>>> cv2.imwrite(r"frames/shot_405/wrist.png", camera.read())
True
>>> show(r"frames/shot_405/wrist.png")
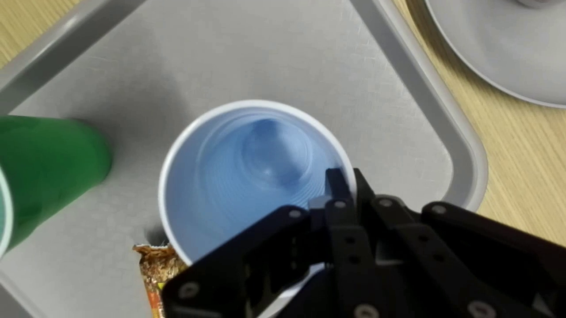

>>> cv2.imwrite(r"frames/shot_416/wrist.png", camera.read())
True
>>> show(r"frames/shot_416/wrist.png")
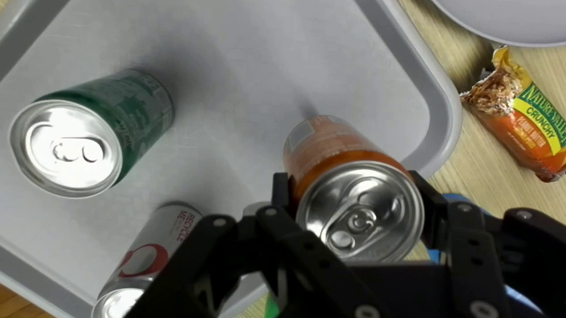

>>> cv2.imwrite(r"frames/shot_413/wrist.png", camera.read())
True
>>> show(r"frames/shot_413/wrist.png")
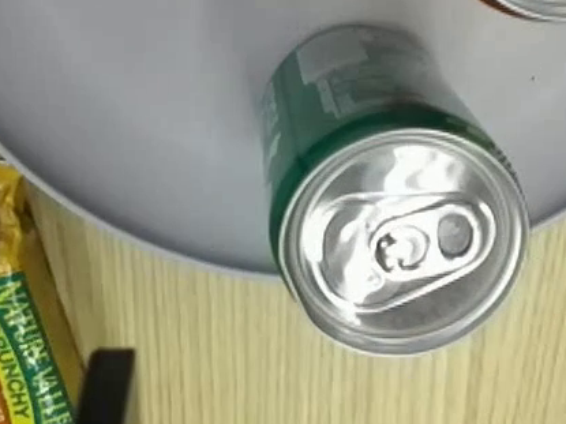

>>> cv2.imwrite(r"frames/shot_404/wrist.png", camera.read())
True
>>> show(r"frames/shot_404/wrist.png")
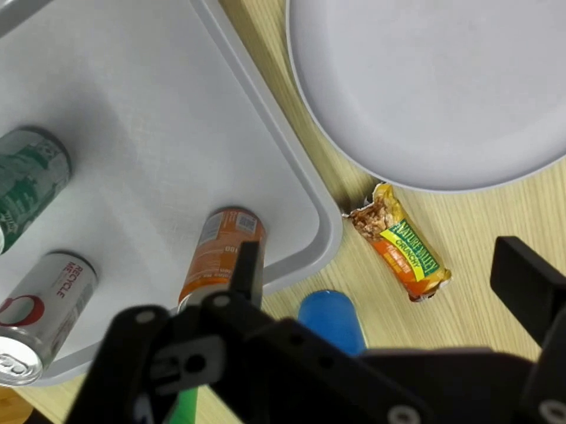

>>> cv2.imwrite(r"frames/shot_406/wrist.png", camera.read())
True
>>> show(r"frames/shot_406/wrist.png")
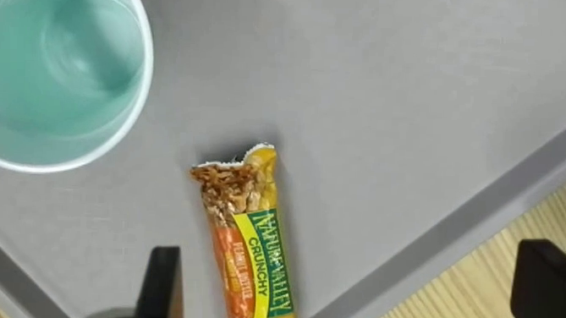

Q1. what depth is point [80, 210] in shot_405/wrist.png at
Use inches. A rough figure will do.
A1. 11 inches

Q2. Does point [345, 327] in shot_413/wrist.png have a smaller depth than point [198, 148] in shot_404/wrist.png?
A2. yes

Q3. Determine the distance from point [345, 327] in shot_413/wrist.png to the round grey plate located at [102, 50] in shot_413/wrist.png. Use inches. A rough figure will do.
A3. 5 inches

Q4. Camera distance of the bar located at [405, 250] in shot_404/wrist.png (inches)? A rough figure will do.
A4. 15 inches

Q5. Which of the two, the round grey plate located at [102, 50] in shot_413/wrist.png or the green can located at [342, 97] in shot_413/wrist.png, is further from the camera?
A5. the round grey plate

